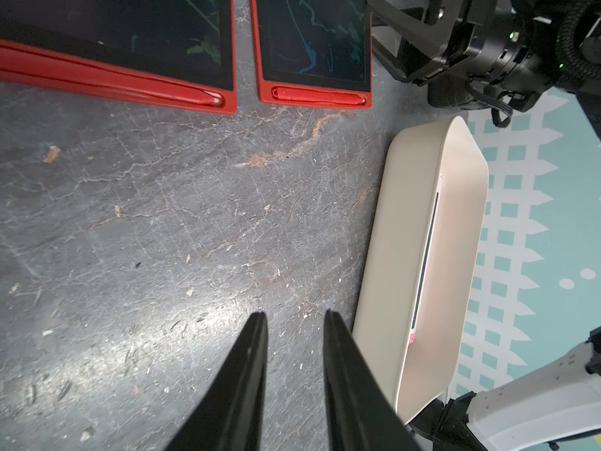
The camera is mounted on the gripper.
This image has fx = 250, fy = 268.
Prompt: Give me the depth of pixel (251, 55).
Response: Approx. 207 millimetres

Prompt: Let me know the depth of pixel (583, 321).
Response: Approx. 528 millimetres

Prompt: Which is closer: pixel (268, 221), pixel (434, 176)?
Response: Pixel (268, 221)

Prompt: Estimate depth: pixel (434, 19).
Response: Approx. 241 millimetres

